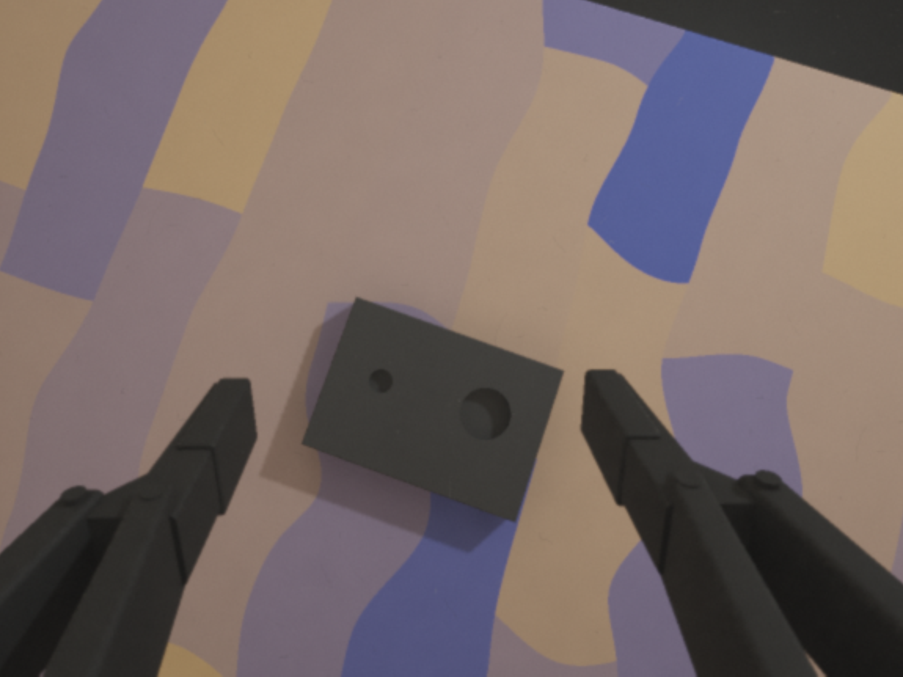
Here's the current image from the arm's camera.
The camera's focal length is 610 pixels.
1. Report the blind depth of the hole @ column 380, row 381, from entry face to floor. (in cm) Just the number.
0.4
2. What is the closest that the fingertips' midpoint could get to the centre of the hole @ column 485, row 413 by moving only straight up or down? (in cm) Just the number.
2.9
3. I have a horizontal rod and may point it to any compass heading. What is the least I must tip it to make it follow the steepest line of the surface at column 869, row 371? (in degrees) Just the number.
0
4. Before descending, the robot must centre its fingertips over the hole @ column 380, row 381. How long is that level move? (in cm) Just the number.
1.5
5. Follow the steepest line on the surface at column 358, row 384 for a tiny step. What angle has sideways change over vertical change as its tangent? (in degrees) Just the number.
90
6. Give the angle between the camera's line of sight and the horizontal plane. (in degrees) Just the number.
85
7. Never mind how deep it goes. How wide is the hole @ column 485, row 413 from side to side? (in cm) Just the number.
2.1
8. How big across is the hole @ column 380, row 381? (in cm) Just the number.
1.0
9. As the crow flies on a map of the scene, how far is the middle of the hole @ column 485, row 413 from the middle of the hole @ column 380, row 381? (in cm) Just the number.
4.4
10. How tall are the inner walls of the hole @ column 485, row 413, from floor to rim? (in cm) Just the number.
0.5
